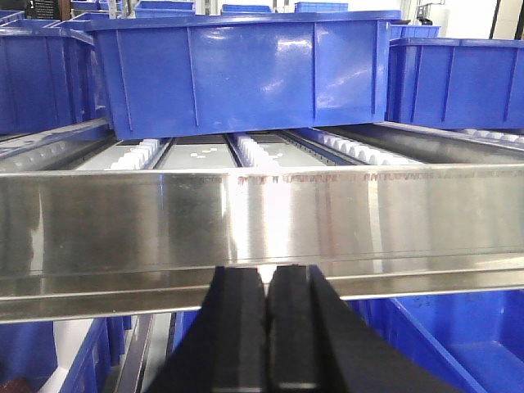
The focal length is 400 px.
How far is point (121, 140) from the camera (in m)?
0.645
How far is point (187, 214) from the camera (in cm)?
26.1
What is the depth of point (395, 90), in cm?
86.4
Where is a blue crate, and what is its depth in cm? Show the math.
Position in the image: (228, 85)
Endpoints: (105, 80), (387, 67)
Apparent size = sqrt((387 - 105)**2 + (80 - 67)**2) = 282 px
True size ~ 43.4 cm
Distance from the camera = focal length * true size / apparent size = 400 * 43.4 / 282 = 61.6 cm
